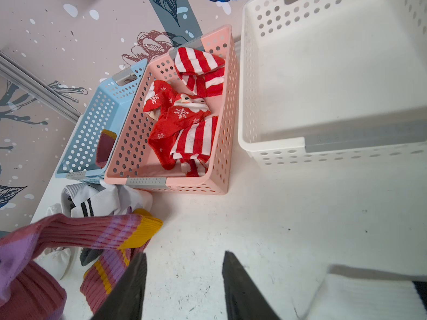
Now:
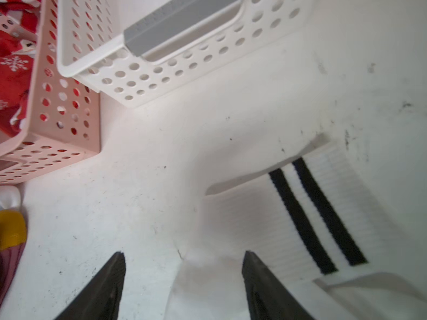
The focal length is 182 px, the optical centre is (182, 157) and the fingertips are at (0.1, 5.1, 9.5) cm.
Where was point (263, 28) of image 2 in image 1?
[425, 150]
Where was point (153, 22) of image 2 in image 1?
[337, 140]
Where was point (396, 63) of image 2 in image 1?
out of view
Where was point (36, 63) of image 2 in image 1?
[217, 130]
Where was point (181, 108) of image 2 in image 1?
[312, 184]
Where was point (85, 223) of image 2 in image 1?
[205, 245]
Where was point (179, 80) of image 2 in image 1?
[317, 163]
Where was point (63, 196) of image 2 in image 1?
[187, 216]
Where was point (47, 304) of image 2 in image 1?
[162, 295]
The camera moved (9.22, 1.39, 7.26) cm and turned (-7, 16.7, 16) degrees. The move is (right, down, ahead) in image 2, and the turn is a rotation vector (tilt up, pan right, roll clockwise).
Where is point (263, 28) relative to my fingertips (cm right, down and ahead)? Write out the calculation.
In image 1: (425, 150)
Lens distortion: small, but non-square pixels can throw off triangulation
Depth by eye ≈ 15.1 cm
Right of the camera ≈ 6.8 cm
Down from the camera ≈ -10.1 cm
From the fingertips = (right, down, depth) − fingertips = (6.8, -10.1, 15.1) − (0.1, 5.1, 9.5) = (6.7, -15.2, 5.6) cm
Between the fingers? no
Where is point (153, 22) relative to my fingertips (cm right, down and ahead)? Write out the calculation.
In image 1: (337, 140)
Lens distortion: small
Without the rotation = (337, 140) rotated by (7, -16.7, -16) degrees = (254, 92)
Parallax in x = 254 − 153 = 101 px
Pixels from centre = 254 − 182 = 72 px
Depth = (focal length × move right − pixels from centre × move ahead) ÷ parallax = (182 × 9.22 − 72 × 7.26) ÷ 101 = (1678.04 − 522.72) ÷ 101 = 1155.32 ÷ 101 = 11.4 cm
Right of the camera ≈ -1.8 cm
Down from the camera ≈ -7.9 cm
From the fingertips = (right, down, depth) − fingertips = (-1.8, -7.9, 11.4) − (0.1, 5.1, 9.5) = (-1.9, -13.0, 1.9) cm
Between the fingers? no
